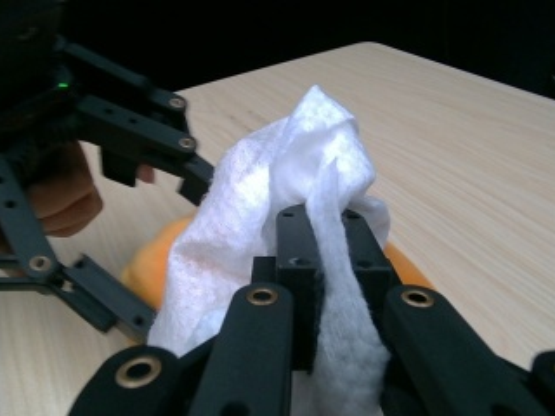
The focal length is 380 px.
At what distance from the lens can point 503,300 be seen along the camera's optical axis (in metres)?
0.237

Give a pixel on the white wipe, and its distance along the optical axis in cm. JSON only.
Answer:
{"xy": [332, 221], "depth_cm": 9.0}

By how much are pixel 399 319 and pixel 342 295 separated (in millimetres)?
14

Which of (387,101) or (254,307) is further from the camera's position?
(387,101)

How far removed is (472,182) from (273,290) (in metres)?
0.316

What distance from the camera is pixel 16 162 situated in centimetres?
14.1

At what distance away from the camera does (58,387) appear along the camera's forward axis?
0.676ft

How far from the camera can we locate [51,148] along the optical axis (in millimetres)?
154

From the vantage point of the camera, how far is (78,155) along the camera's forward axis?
0.178 meters

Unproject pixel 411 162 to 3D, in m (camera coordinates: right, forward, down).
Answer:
(0.129, 0.361, -0.044)

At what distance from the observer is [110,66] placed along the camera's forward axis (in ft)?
0.549

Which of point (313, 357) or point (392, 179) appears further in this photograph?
point (392, 179)

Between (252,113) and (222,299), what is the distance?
0.379 m

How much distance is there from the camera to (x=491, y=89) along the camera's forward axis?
0.485 metres

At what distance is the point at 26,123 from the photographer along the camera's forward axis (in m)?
0.143

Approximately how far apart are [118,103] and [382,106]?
1.159 ft

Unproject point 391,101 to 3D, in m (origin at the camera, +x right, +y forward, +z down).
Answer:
(0.141, 0.466, -0.132)

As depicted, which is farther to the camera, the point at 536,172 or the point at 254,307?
the point at 536,172
